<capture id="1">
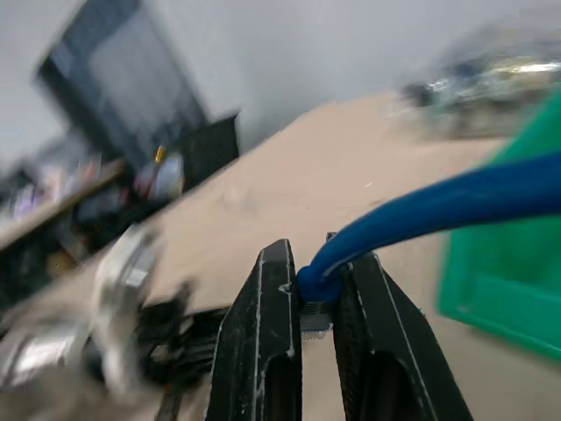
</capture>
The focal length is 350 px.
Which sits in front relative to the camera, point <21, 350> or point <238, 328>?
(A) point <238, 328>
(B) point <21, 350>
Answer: (A) point <238, 328>
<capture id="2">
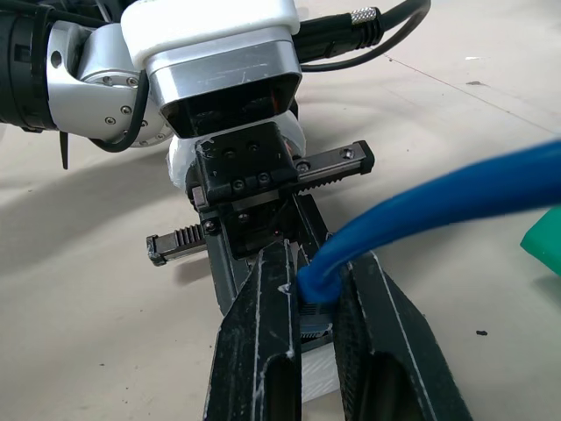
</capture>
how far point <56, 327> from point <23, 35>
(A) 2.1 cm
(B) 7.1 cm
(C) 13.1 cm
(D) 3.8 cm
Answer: (C) 13.1 cm
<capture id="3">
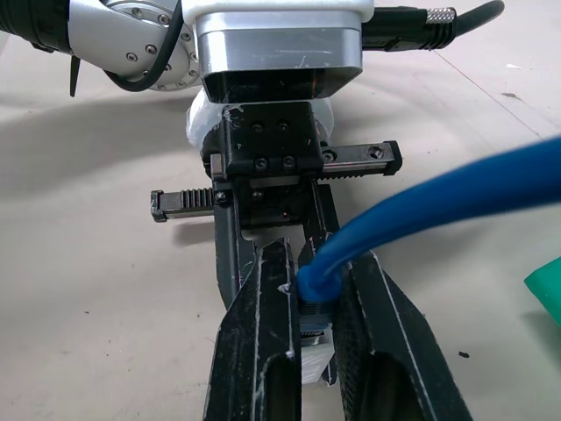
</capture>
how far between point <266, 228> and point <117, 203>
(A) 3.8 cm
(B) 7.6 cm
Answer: (B) 7.6 cm
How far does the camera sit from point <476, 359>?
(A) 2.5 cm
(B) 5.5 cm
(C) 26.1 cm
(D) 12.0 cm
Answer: (D) 12.0 cm
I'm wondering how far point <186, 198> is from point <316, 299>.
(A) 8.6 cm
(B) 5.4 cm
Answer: (A) 8.6 cm
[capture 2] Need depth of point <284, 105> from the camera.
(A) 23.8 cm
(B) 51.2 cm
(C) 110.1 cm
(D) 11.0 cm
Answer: (D) 11.0 cm
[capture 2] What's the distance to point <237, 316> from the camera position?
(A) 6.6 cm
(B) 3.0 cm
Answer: (A) 6.6 cm
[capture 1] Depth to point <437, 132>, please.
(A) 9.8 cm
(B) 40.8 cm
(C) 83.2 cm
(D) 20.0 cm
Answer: (B) 40.8 cm
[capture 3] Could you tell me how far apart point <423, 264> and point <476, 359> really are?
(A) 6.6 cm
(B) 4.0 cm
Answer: (B) 4.0 cm
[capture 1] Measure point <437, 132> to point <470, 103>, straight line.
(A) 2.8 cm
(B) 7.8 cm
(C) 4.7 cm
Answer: (C) 4.7 cm
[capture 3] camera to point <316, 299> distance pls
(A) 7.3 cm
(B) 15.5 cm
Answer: (A) 7.3 cm
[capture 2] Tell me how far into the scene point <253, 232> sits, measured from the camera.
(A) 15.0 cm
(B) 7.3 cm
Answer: (A) 15.0 cm
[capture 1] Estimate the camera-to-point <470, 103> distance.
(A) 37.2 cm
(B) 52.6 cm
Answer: (A) 37.2 cm
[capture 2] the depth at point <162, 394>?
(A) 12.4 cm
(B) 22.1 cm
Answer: (A) 12.4 cm
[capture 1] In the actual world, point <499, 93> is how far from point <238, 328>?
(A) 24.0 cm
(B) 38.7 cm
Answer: (B) 38.7 cm
